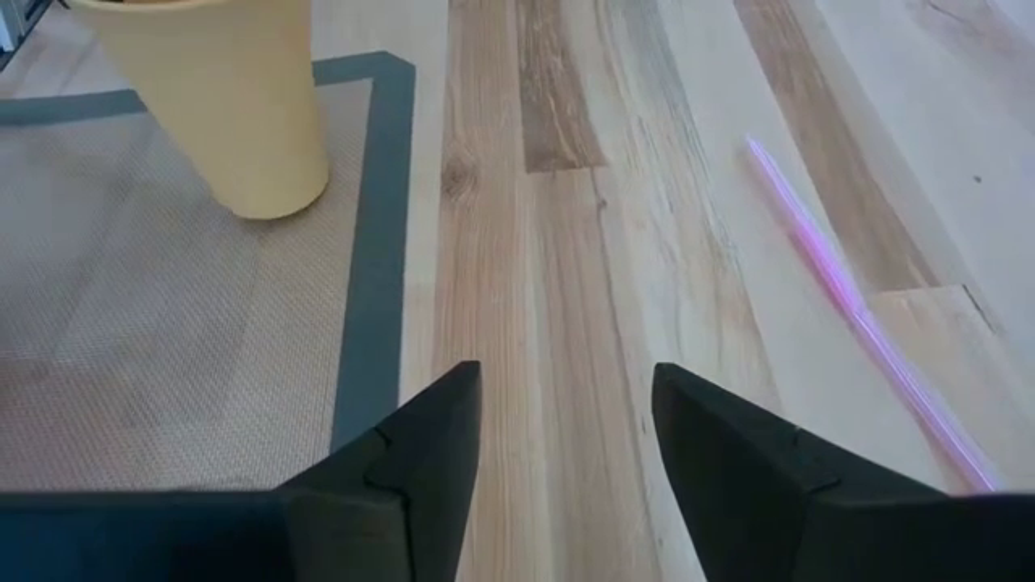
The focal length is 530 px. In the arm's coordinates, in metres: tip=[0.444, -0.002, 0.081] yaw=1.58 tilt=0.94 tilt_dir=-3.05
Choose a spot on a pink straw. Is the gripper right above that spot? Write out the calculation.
Pink straw: at (856, 316)
Where the gripper would land: (580, 485)
Offset right in the picture ~ 0.110 m
Offset up in the picture ~ 0.059 m
Picture right, in the arm's axes = (cos(yaw), sin(yaw)) = (cos(1.58), sin(1.58)) = (-0.009, 1.000)
Picture up, in the arm's axes = (-sin(yaw), cos(yaw)) = (-1.000, -0.009)
Move = offset right * picture right + offset up * picture up = 0.110 * (-0.009, 1.000) + 0.059 * (-1.000, -0.009) = (-0.060, 0.109) m
Target = tip + move = (0.444, -0.002) + (-0.060, 0.109) = (0.384, 0.107) m
Length of the move = sqrt((-0.060)**2 + 0.109**2) = 0.124 m
Lined up (within 0.02 m)? 0.124 >= 0.02, so no
